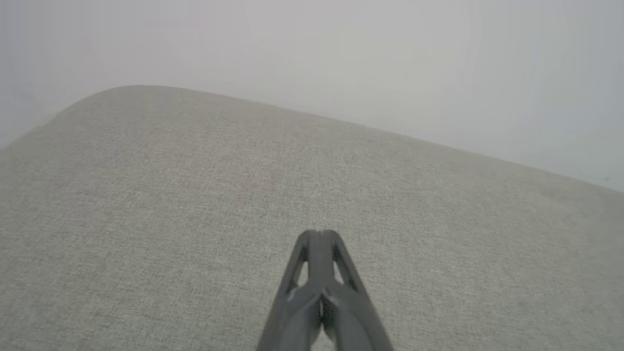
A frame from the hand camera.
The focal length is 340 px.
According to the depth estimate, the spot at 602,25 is 474 millimetres from the camera.
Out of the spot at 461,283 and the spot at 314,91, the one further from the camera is the spot at 314,91.
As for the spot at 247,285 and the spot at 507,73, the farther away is the spot at 507,73.
